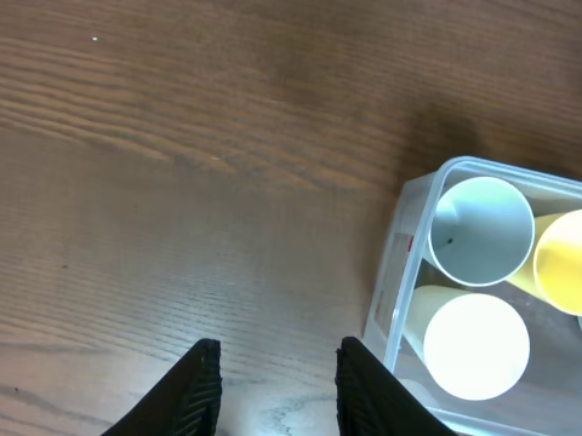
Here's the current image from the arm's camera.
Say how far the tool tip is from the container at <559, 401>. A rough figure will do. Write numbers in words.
Seventeen inches
